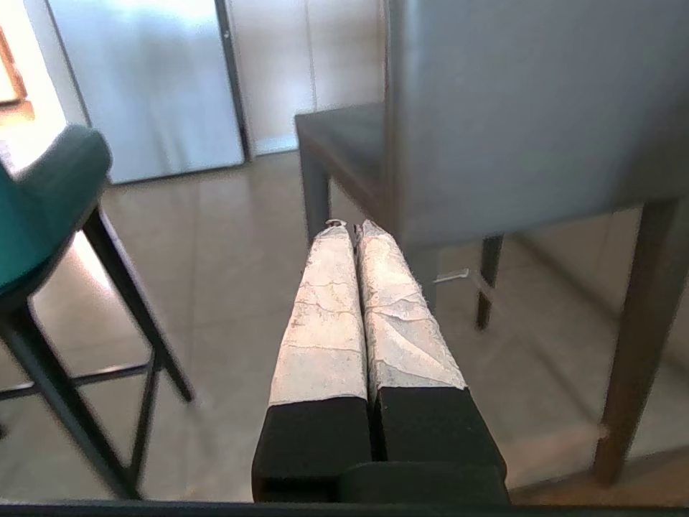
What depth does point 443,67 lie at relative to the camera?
378 millimetres

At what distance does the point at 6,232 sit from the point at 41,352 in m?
0.153

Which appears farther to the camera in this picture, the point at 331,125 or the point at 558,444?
the point at 558,444

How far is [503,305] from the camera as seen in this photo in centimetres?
121.3

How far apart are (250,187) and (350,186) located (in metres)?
1.498

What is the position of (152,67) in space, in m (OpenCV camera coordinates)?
(-0.780, -0.776, 1.843)

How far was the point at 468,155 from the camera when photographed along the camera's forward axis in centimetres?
42.4

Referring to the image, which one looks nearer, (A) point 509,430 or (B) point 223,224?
(A) point 509,430

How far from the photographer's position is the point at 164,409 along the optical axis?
986 mm

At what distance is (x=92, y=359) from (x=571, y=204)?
1.116 metres

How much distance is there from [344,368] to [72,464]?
3.341 feet

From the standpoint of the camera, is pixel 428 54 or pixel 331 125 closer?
pixel 428 54

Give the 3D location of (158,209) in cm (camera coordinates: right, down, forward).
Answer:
(-75.7, -20.1, 184.6)

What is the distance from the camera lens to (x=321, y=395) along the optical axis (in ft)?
0.261

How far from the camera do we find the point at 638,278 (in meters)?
0.622

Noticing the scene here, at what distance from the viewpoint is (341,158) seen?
0.574 meters

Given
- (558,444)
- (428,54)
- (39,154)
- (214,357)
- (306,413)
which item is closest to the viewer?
(306,413)

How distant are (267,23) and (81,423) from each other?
1858 mm

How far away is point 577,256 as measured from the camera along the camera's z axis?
117.5 cm

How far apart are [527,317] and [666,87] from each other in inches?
31.16

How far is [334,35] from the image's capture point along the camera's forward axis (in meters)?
2.045

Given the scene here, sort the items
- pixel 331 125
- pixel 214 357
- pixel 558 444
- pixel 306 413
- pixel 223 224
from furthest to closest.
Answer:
pixel 223 224
pixel 214 357
pixel 558 444
pixel 331 125
pixel 306 413

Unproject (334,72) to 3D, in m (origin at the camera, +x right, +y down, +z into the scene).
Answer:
(-0.049, -0.845, 2.127)
